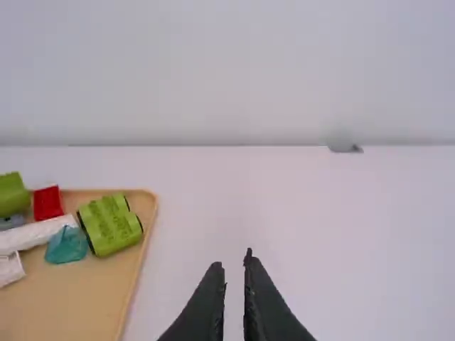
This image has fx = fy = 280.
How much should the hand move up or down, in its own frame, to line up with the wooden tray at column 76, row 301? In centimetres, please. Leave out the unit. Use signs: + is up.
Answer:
-16.8
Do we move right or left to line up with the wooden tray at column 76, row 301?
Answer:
left
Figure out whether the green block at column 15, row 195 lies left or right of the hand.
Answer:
left
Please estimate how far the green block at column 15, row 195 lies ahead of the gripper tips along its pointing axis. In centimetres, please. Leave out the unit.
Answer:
23.5
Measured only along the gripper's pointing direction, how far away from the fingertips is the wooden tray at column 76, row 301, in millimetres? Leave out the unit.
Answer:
123
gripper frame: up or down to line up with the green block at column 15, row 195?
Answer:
down
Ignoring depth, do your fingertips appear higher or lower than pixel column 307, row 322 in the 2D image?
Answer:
higher
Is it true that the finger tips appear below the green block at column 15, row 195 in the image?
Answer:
yes
